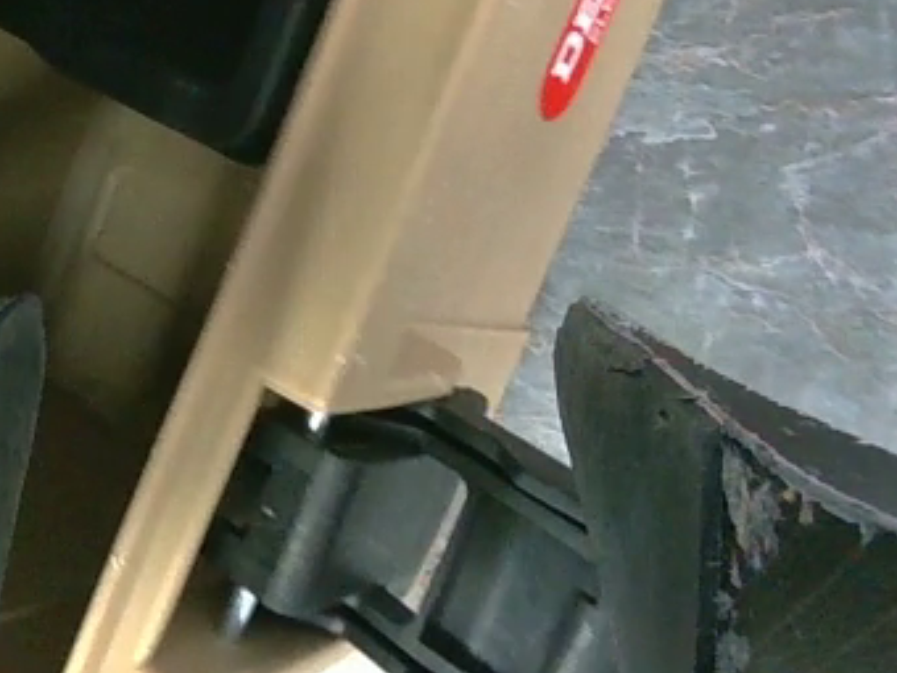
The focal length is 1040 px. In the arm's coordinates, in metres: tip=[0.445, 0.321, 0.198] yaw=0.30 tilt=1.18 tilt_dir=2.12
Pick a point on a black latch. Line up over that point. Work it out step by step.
Black latch: pixel (486, 629)
Spot straight below the gripper: (325, 326)
Error right in the image ≈ 0.013 m
Error up in the image ≈ -0.047 m
Image right, in the arm's axes = (cos(yaw), sin(yaw)) = (cos(0.30), sin(0.30)) = (0.955, 0.296)
Image up, in the arm's axes = (-sin(yaw), cos(yaw)) = (-0.296, 0.955)
Move = error right × image right + error up × image up = 0.013 × (0.955, 0.296) + (-0.047) × (-0.296, 0.955) = (0.026, -0.041) m
Target = tip + move = (0.445, 0.321) + (0.026, -0.041) = (0.471, 0.280) m
Length of the move = √(0.026² + (-0.041)²) = 0.049 m
Lined up before moving (within 0.02 m)? 0.049 ≥ 0.02, so no
